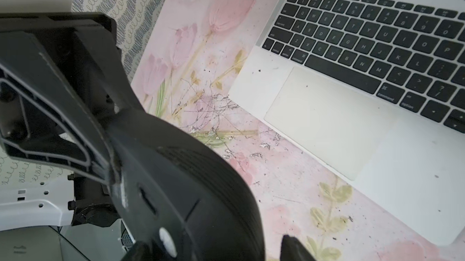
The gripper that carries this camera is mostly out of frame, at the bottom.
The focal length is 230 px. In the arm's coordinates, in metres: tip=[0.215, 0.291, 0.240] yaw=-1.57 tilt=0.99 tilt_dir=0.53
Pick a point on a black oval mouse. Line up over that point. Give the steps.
Black oval mouse: at (190, 214)
Spot straight below the gripper: (215, 251)
Offset right in the image: about 0.015 m (measured in the arm's xy plane; from this camera angle, the point appears left of the landing spot)
Offset up in the image: about 0.014 m
Image right, in the arm's axes = (cos(yaw), sin(yaw)) = (cos(-1.57), sin(-1.57)) = (0.001, -1.000)
Image up, in the arm's axes = (-sin(yaw), cos(yaw)) = (1.000, 0.001)
Move = offset right * image right + offset up * image up = 0.015 * (0.001, -1.000) + 0.014 * (1.000, 0.001) = (0.014, -0.015) m
Target = tip + move = (0.215, 0.291) + (0.014, -0.015) = (0.229, 0.276) m
Length of the move = sqrt(0.014^2 + (-0.015)^2) = 0.021 m
Lined up already (within 0.02 m)? 0.021 >= 0.02, so no
